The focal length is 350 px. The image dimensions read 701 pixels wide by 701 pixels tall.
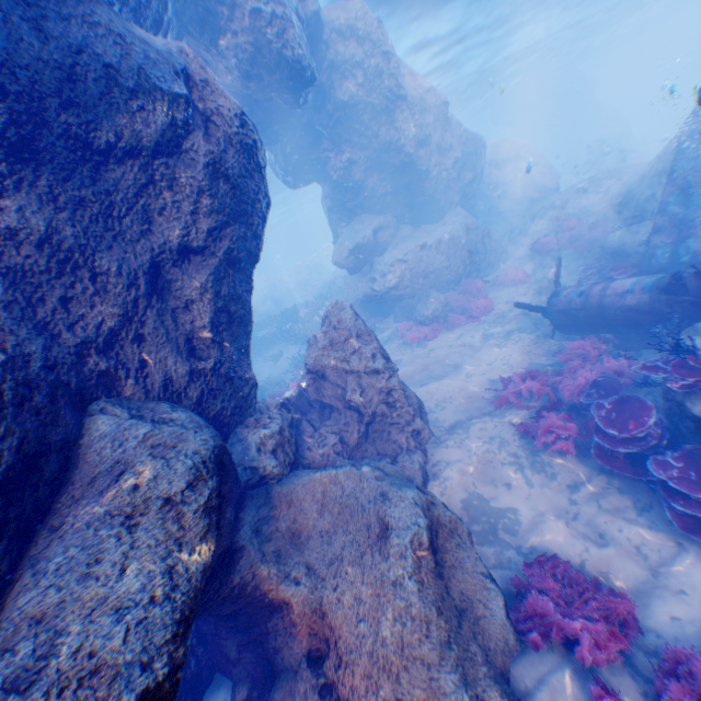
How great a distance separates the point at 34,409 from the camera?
331 cm

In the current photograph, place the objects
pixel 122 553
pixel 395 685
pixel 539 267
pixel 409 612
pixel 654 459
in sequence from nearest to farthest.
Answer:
pixel 122 553
pixel 395 685
pixel 409 612
pixel 654 459
pixel 539 267

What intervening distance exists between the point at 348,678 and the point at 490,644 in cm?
199

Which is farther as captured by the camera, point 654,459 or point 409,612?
point 654,459

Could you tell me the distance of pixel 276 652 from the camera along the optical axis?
4.45 m

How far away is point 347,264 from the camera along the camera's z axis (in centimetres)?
1703

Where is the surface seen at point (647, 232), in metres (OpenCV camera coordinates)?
(9.14, -3.62, 10.77)

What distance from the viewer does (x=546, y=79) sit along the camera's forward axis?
4219cm

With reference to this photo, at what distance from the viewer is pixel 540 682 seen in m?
4.31

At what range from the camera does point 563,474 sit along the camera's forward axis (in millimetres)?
7129

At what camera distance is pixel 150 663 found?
2404 millimetres

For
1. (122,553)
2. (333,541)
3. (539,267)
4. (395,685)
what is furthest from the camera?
(539,267)

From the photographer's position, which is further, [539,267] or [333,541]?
[539,267]

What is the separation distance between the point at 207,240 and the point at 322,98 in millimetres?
12335

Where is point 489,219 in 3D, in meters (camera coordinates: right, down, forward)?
(10.59, -10.01, 26.80)

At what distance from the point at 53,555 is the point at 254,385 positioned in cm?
407

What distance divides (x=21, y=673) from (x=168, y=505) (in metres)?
1.26

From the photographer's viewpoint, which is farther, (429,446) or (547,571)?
(429,446)

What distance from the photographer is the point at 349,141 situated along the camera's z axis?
1584 centimetres

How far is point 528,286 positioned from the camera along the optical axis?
615 inches

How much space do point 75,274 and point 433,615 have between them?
19.8ft

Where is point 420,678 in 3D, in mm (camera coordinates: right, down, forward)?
(747, 3523, 3764)

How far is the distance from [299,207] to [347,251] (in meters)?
48.3
